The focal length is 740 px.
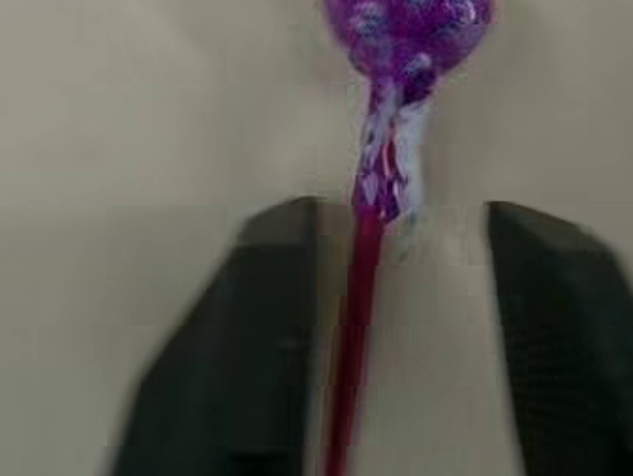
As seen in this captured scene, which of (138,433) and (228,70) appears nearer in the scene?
(138,433)

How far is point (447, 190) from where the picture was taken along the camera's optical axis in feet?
0.374

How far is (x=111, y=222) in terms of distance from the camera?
0.345 feet

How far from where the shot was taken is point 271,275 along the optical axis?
0.076m

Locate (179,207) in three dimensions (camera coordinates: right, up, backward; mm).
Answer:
(-20, 5, -109)

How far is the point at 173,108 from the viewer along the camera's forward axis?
11.2 cm

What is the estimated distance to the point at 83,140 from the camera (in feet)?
0.354

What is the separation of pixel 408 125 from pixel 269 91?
2.8 cm

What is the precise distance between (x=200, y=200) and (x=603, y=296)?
6.0 cm

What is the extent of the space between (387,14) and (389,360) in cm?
4.8

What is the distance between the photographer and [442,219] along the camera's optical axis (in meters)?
0.113

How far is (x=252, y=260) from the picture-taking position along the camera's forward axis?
7.8 cm

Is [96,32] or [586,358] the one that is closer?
[586,358]

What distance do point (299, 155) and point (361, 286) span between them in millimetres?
25

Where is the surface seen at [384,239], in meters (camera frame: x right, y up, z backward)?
(0.010, 0.000, -0.104)

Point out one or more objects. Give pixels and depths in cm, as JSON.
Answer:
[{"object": "purple lollipop", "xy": [406, 2], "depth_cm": 9.9}]

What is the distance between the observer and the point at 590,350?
67mm

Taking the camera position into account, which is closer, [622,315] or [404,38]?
[622,315]
